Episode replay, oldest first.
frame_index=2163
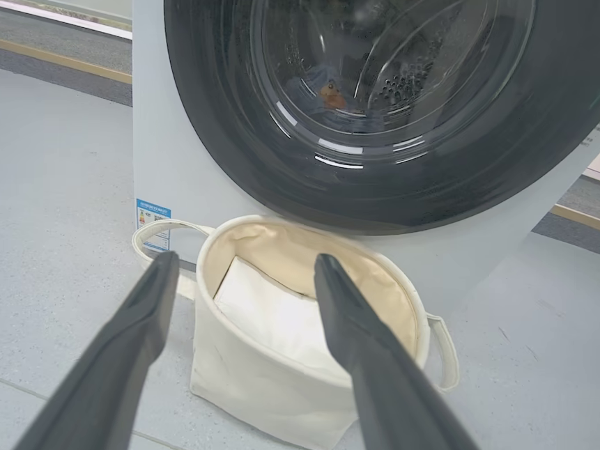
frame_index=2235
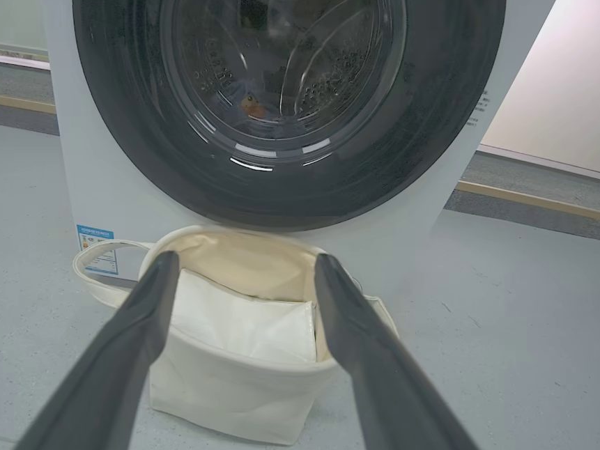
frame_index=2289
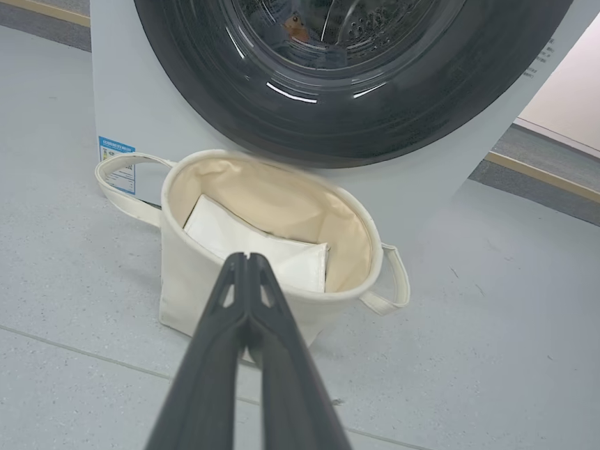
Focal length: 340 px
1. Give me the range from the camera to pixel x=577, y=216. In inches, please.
54.4 in
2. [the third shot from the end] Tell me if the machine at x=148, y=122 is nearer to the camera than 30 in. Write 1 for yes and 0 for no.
1
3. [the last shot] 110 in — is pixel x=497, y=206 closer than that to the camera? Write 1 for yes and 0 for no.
1
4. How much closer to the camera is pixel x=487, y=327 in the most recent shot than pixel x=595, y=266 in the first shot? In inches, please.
14.0 in
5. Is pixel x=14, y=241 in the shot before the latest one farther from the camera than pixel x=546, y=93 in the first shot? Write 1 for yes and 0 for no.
1
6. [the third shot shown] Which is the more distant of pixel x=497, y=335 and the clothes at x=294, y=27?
Pixel x=497, y=335
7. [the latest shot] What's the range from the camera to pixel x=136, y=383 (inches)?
17.7 in
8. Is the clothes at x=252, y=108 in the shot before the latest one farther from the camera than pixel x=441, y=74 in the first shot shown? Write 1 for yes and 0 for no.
1
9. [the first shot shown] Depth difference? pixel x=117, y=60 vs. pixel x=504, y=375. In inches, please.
18.5 in
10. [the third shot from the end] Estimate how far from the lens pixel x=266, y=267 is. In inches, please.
23.2 in
